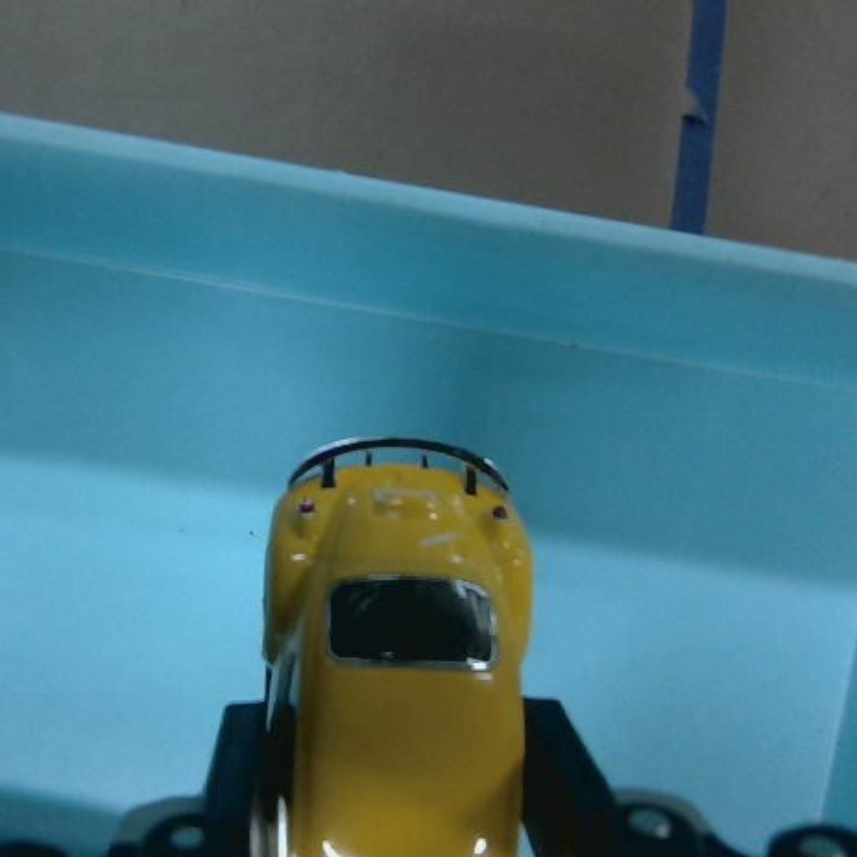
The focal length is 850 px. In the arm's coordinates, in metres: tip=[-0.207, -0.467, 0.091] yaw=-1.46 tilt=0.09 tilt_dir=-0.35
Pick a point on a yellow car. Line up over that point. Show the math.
Yellow car: pixel (399, 567)
Going straight down, the gripper lands at: (391, 758)
Error right in the picture ≈ 0.000 m
Error up in the picture ≈ 0.039 m
Picture right, in the arm's axes = (cos(yaw), sin(yaw)) = (cos(-1.46), sin(-1.46)) = (0.111, -0.994)
Picture up, in the arm's axes = (-sin(yaw), cos(yaw)) = (0.994, 0.111)
Move = error right × picture right + error up × picture up = 0.000 × (0.111, -0.994) + 0.039 × (0.994, 0.111) = (0.039, 0.004) m
Goal = tip + move = (-0.207, -0.467) + (0.039, 0.004) = (-0.168, -0.463) m
Length of the move = √(0.039² + 0.004²) = 0.039 m
Lined up already (within 0.02 m)? 0.039 ≥ 0.02, so no
